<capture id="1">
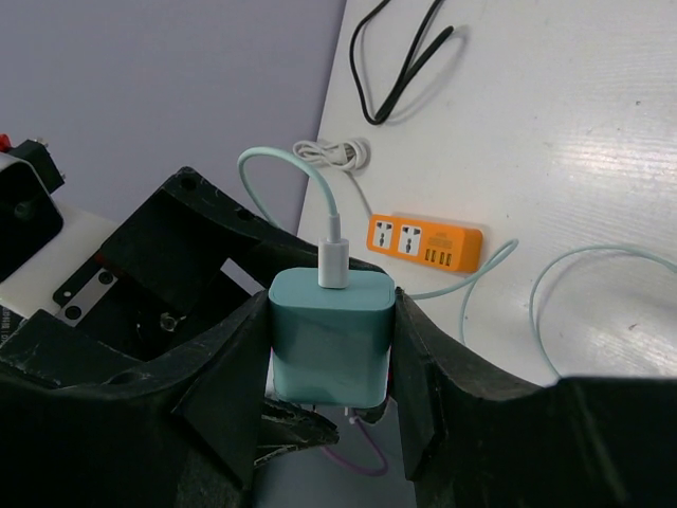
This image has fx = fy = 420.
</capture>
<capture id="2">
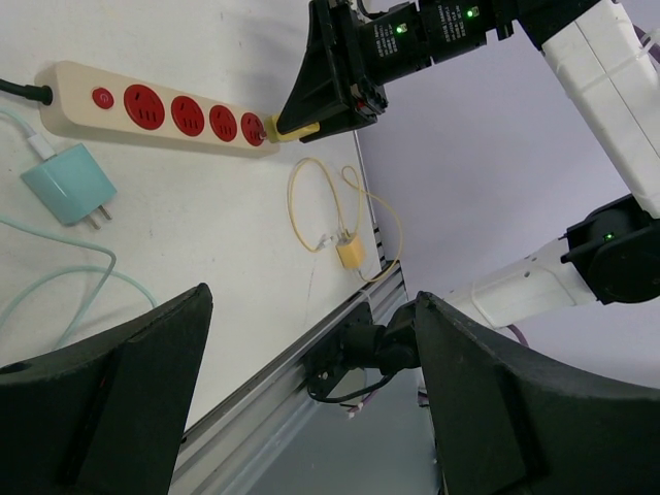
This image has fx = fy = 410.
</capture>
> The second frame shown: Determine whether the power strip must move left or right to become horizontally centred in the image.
right
